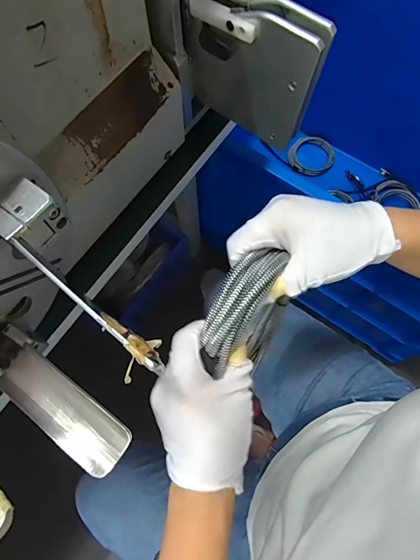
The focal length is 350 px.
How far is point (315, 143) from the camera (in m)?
1.153
